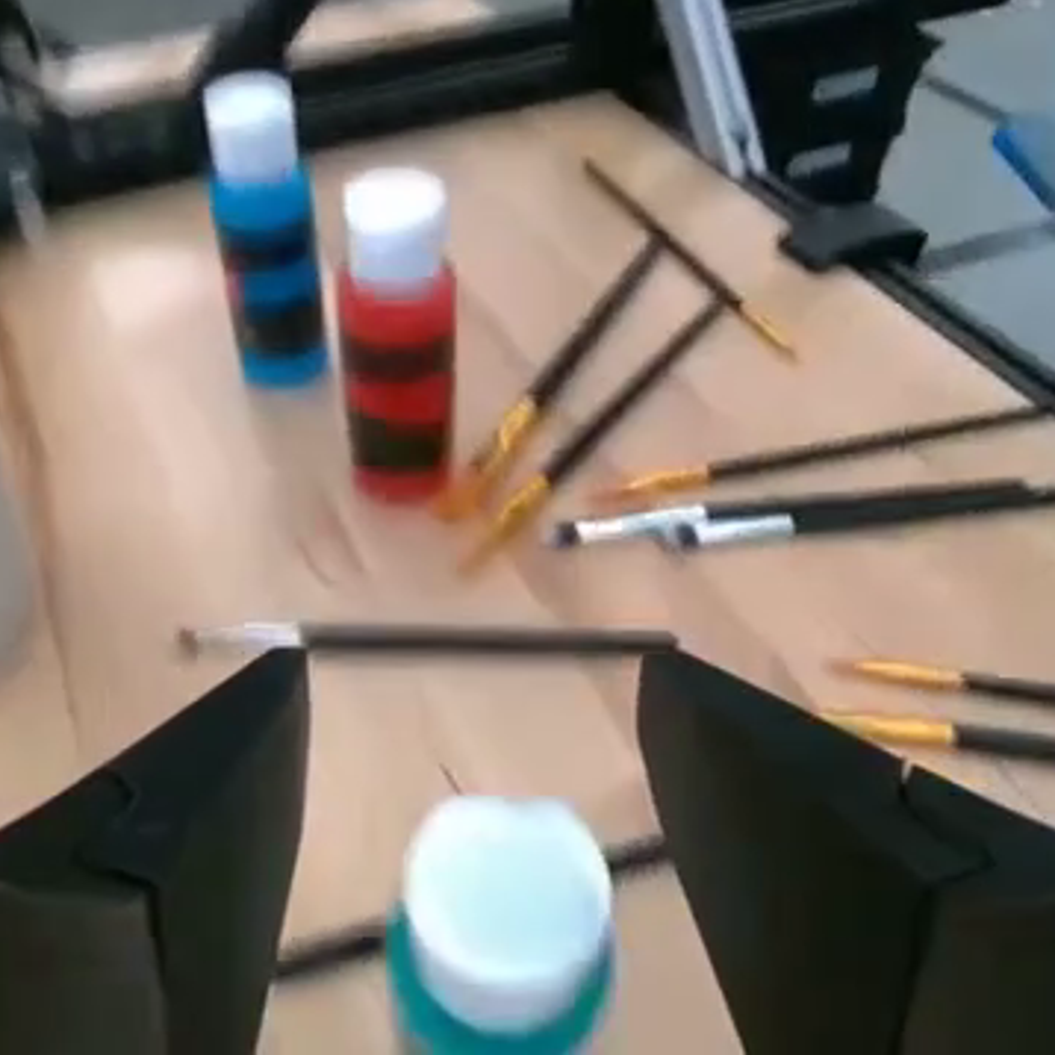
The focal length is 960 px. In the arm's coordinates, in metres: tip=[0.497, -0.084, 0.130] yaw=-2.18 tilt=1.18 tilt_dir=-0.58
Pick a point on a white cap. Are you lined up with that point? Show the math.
White cap: pixel (502, 915)
Spot straight below the gripper: (484, 823)
Gap right in the image ≈ 0.001 m
Gap up in the image ≈ -0.012 m
Image right, in the arm's axes = (cos(yaw), sin(yaw)) = (cos(-2.18), sin(-2.18)) = (-0.572, -0.820)
Image up, in the arm's axes = (-sin(yaw), cos(yaw)) = (0.820, -0.572)
Move = gap right · image right + gap up · image up = 0.001 · (-0.572, -0.820) + (-0.012) · (0.820, -0.572) = (-0.010, 0.006) m
Target = tip + move = (0.497, -0.084) + (-0.010, 0.006) = (0.487, -0.078) m
Distance to move = √((-0.010)² + 0.006²) = 0.012 m
Lined up (within 0.02 m)? 0.012 < 0.02, so yes
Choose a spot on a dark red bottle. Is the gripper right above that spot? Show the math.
Dark red bottle: pixel (393, 322)
Spot straight below the gripper: (484, 823)
Gap right in the image ≈ -0.014 m
Gap up in the image ≈ 0.161 m
Image right, in the arm's axes = (cos(yaw), sin(yaw)) = (cos(-2.18), sin(-2.18)) = (-0.572, -0.820)
Image up, in the arm's axes = (-sin(yaw), cos(yaw)) = (0.820, -0.572)
Move = gap right · image right + gap up · image up = -0.014 · (-0.572, -0.820) + 0.161 · (0.820, -0.572) = (0.140, -0.081) m
Target = tip + move = (0.497, -0.084) + (0.140, -0.081) = (0.637, -0.165) m
Distance to move = √(0.140² + (-0.081)²) = 0.162 m
Lined up (within 0.02 m)? 0.162 ≥ 0.02, so no
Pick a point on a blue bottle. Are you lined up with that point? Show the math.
Blue bottle: pixel (263, 231)
Spot straight below the gripper: (484, 823)
Gap right in the image ≈ -0.055 m
Gap up in the image ≈ 0.221 m
Image right, in the arm's axes = (cos(yaw), sin(yaw)) = (cos(-2.18), sin(-2.18)) = (-0.572, -0.820)
Image up, in the arm's axes = (-sin(yaw), cos(yaw)) = (0.820, -0.572)
Move = gap right · image right + gap up · image up = -0.055 · (-0.572, -0.820) + 0.221 · (0.820, -0.572) = (0.213, -0.081) m
Target = tip + move = (0.497, -0.084) + (0.213, -0.081) = (0.710, -0.165) m
Distance to move = √(0.213² + (-0.081)²) = 0.228 m
Lined up (within 0.02 m)? 0.228 ≥ 0.02, so no
